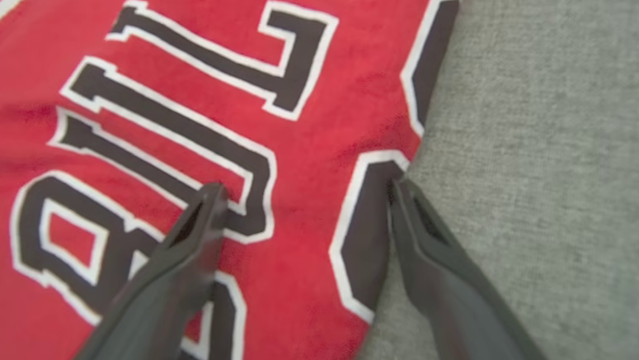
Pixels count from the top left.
**Question:** the depth at point (x=275, y=25) (m)?
**Answer:** Approximately 0.101 meters.

**Question:** What is the distance between the camera and point (x=557, y=272) (m)?
**Answer:** Approximately 0.083 meters.

**Question:** Which one's nearer, point (x=534, y=46) or point (x=139, y=287)?
**Answer:** Point (x=139, y=287).

**Question:** how far away is point (x=376, y=239) from the camera in this shot
Give it in m.
**Answer:** Approximately 0.093 meters.

**Question:** How far is point (x=470, y=191) from where the picture was taken (m)?
**Answer:** Approximately 0.095 meters.

**Question:** please estimate depth for point (x=420, y=125)
Give it in m.
**Answer:** Approximately 0.100 meters.

